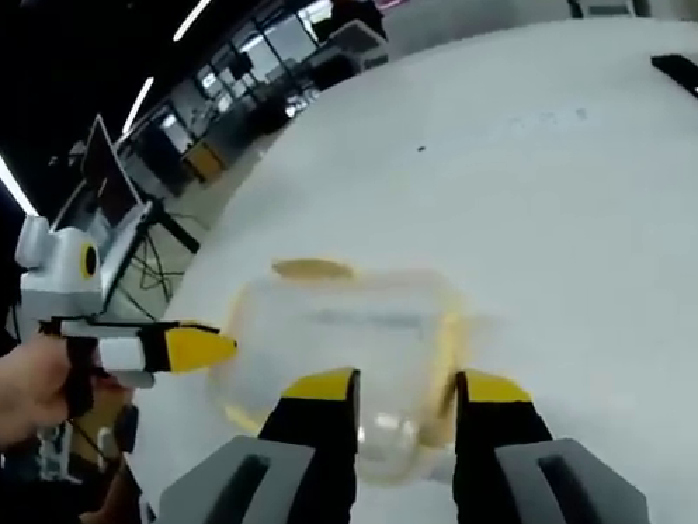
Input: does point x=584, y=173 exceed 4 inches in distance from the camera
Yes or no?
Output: Yes.
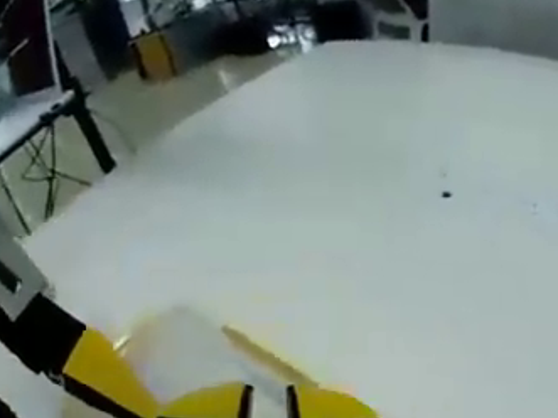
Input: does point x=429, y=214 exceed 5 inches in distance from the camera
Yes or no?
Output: Yes.
